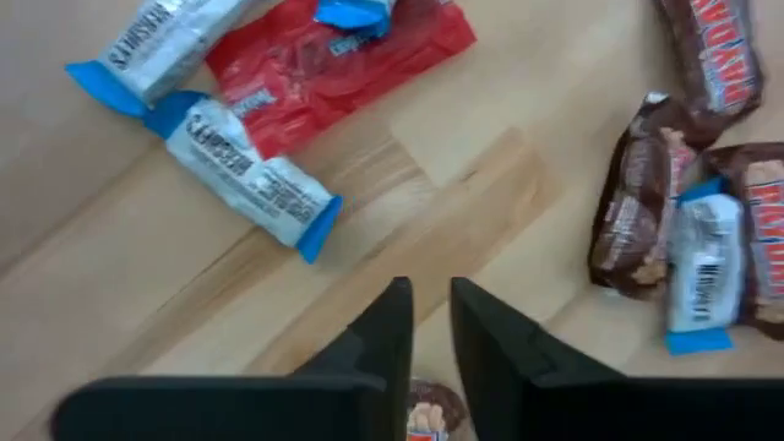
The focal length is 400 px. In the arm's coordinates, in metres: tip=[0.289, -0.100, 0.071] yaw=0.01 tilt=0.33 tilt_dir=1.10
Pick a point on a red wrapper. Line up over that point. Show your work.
Red wrapper: pixel (300, 72)
Spot straight below the gripper: (390, 254)
Gap right in the picture ~ -0.040 m
Gap up in the picture ~ 0.081 m
Picture right, in the arm's axes = (cos(yaw), sin(yaw)) = (cos(0.01), sin(0.01)) = (1.000, 0.010)
Picture up, in the arm's axes = (-sin(yaw), cos(yaw)) = (-0.010, 1.000)
Move = gap right * picture right + gap up * picture up = -0.040 * (1.000, 0.010) + 0.081 * (-0.010, 1.000) = (-0.041, 0.081) m
New position = tip + move = (0.289, -0.100) + (-0.041, 0.081) = (0.248, -0.019) m
Distance to move = sqrt((-0.041)**2 + 0.081**2) = 0.091 m
Already lined up (within 0.02 m)? 0.091 >= 0.02, so no
